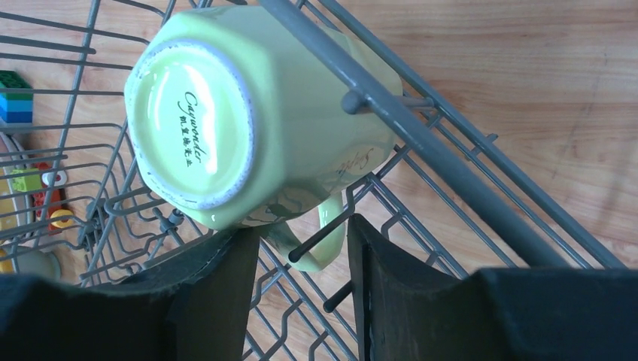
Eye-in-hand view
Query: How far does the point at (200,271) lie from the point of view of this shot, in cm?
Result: 8.0
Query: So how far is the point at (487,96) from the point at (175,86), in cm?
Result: 17.8
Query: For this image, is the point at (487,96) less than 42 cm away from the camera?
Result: yes
